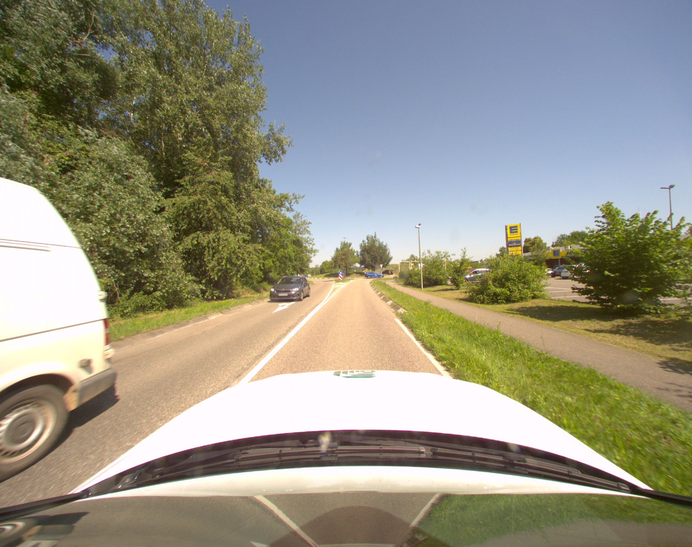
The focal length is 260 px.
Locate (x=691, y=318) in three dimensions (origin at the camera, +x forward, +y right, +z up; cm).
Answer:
(700, 921, -125)

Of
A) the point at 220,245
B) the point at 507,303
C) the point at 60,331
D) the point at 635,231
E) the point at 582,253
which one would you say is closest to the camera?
the point at 60,331

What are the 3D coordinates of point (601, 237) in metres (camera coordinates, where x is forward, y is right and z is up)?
(8.71, 8.44, 1.15)

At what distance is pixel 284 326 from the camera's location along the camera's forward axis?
24.7ft

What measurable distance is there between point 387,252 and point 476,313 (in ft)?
210

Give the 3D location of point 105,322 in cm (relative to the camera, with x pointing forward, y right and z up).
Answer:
(279, -264, -53)

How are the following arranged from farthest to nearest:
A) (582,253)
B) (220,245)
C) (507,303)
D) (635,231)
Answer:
(220,245) → (507,303) → (582,253) → (635,231)

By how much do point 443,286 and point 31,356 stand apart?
26.6 metres

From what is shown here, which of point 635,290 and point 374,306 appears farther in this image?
point 374,306

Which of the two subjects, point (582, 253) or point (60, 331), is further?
point (582, 253)

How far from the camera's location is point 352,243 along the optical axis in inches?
2746

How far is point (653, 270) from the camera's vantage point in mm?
7850

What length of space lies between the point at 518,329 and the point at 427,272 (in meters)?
21.0

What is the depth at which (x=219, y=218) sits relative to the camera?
47.9 ft

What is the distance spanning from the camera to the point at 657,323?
7.00 m

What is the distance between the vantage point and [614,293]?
8.34 meters

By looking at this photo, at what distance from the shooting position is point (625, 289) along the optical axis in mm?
7995

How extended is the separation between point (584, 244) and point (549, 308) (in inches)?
132

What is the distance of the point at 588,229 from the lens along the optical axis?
9.02 metres

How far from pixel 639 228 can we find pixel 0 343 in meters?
12.1

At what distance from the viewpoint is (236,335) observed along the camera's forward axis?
648cm

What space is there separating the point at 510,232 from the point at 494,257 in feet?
98.1

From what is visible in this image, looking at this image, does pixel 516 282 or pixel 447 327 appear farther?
pixel 516 282
